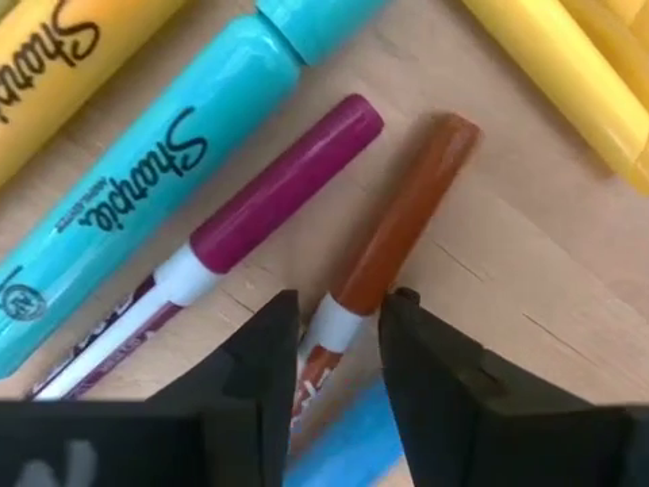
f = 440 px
straight-line distance point [406, 121] to point [114, 135] (cm):
6.4
straight-line distance point [185, 87] to point [510, 292] (cm):
9.3
straight-line distance point [75, 84] to point [367, 80] (cm):
5.8
proximity winner point [185, 87] vs point [544, 125]:
point [185, 87]
less depth (point [367, 80] vs point [75, 84]):
point [75, 84]
